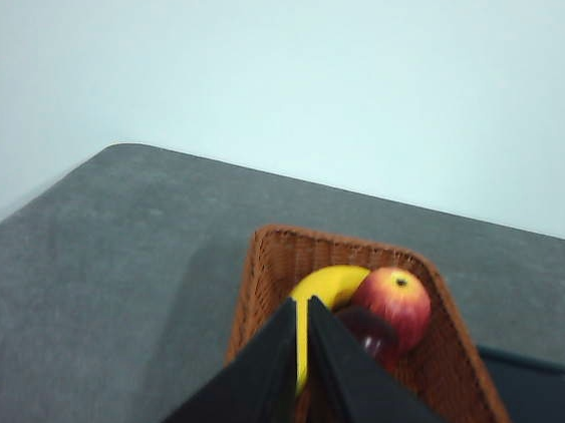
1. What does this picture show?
A brown woven basket holding a banana, a round red fruit and a dark reddish item sits on a dark grey surface in front of a pale wall, with a dark gripper at the bottom edge.
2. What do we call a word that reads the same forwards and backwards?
It is called a palindrome.
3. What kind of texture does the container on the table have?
Woven, like wicker
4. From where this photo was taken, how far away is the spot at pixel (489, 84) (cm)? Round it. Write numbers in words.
Sixty-nine centimetres.
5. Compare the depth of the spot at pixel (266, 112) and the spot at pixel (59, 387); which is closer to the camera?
The spot at pixel (59, 387).
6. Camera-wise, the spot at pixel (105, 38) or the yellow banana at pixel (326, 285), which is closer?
The yellow banana at pixel (326, 285).
